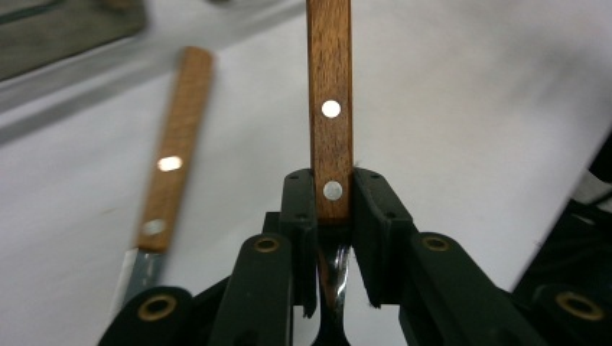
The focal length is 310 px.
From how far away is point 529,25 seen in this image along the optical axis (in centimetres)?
28.8

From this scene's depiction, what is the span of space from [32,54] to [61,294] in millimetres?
97

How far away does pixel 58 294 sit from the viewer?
11.7 centimetres

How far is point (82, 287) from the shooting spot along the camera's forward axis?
120 mm

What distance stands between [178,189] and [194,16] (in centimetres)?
10.0

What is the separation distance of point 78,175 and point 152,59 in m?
0.066

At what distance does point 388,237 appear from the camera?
70 millimetres

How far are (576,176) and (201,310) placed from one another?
29.8 cm

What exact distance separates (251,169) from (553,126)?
252mm

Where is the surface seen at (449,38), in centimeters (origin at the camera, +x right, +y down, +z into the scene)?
(11.2, -10.5, 24.2)

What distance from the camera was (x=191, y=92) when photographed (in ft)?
0.479

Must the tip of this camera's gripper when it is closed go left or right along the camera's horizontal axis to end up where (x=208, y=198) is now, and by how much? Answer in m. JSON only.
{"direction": "left", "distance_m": 0.055}

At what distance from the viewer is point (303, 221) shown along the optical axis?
7.2 cm

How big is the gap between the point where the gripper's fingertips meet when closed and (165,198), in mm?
71

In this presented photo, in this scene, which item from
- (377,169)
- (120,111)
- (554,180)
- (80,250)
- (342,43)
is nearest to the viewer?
(342,43)

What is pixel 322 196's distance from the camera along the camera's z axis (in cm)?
8.9

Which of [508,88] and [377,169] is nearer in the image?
[377,169]

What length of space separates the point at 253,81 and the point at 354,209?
0.368 ft

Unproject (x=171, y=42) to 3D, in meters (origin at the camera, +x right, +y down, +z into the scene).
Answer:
(-0.070, -0.069, 0.163)

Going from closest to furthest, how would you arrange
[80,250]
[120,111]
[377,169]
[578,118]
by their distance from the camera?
[80,250] → [120,111] → [377,169] → [578,118]

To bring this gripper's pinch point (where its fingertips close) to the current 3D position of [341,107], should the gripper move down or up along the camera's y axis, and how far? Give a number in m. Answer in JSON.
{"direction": "up", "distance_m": 0.026}

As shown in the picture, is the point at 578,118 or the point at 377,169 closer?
the point at 377,169

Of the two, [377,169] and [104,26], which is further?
[377,169]

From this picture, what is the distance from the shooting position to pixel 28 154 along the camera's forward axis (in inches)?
5.00

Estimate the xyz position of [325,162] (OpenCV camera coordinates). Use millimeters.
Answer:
(6, -3, 88)

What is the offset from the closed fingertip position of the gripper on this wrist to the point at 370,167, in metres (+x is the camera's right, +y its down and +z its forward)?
(0.028, -0.011, 0.068)

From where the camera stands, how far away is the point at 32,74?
0.445 feet
